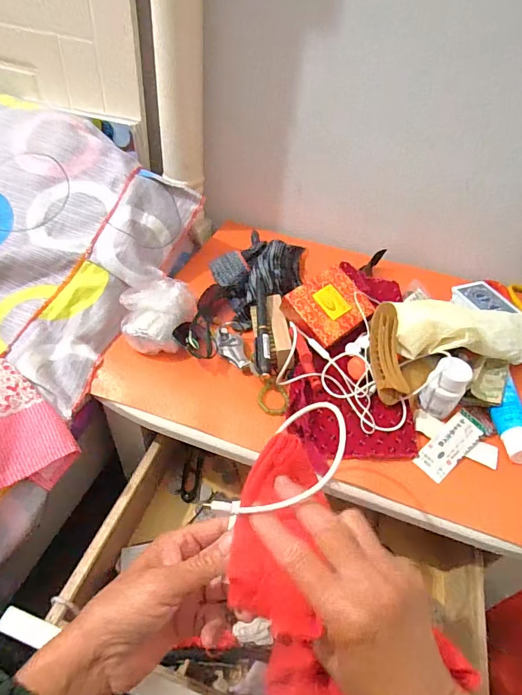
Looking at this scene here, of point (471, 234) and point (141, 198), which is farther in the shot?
point (471, 234)

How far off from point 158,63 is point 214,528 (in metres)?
0.560

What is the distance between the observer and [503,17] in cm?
47.3

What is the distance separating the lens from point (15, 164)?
514 millimetres

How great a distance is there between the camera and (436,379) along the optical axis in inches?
16.14

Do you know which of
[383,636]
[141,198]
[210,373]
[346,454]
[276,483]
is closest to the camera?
[383,636]

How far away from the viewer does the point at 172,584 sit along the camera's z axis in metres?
0.262

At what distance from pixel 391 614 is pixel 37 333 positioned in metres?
0.415

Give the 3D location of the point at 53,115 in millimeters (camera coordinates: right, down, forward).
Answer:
(-277, -311, 551)

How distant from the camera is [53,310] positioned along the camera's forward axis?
0.464 meters

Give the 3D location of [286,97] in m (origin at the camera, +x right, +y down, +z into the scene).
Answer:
(0.036, -0.346, 0.569)

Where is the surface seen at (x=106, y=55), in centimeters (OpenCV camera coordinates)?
(-21.0, -39.9, 56.2)

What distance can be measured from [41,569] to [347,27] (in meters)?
0.771

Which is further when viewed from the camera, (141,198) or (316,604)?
(141,198)

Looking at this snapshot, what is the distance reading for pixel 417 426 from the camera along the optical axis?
41.5cm

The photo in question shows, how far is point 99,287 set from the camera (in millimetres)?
477

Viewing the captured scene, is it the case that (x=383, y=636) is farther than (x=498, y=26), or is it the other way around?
(x=498, y=26)

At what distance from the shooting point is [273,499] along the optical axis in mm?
281

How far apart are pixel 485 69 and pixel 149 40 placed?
42.2 cm

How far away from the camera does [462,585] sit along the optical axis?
418 millimetres

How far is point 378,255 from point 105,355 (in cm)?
39.9

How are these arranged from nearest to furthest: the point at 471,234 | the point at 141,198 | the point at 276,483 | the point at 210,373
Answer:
the point at 276,483 → the point at 210,373 → the point at 141,198 → the point at 471,234

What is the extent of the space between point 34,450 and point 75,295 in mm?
178
